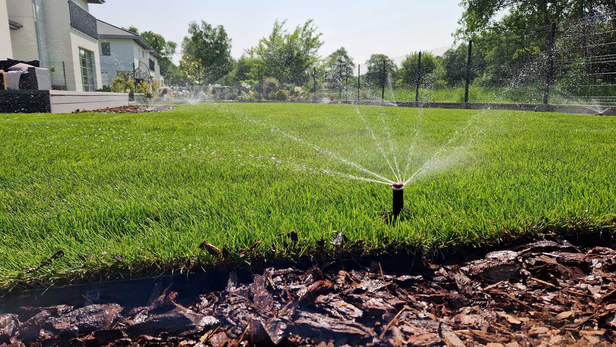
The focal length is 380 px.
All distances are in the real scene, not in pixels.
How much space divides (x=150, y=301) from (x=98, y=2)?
79.6 ft

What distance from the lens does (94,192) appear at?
7.98 feet

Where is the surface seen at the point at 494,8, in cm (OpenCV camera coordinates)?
(1238, -1093, 2536)

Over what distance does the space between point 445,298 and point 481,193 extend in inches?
38.2

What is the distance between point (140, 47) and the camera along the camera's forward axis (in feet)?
119

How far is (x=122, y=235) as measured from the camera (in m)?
1.78

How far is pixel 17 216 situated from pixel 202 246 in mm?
1209

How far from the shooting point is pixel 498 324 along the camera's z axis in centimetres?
122

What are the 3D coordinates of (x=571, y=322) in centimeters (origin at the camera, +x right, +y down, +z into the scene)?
(83, 47, 121)

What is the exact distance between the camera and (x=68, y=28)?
15.5 metres

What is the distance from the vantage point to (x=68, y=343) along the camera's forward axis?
1221mm

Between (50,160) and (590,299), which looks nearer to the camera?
(590,299)

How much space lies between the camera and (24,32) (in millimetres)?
13664

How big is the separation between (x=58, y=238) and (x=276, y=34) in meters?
33.2

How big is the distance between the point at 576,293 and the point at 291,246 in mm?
1054

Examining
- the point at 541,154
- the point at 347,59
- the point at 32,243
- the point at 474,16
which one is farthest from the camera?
the point at 347,59

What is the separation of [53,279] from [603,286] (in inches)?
80.0

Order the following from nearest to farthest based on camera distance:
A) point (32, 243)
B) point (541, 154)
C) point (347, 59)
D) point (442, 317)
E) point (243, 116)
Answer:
point (442, 317) → point (32, 243) → point (541, 154) → point (243, 116) → point (347, 59)

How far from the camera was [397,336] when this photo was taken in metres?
1.18

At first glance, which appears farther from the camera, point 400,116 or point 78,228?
point 400,116

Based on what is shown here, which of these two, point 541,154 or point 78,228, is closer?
point 78,228

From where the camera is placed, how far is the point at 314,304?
1.33 meters

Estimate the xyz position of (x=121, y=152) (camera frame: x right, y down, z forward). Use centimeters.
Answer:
(-182, -20, 372)
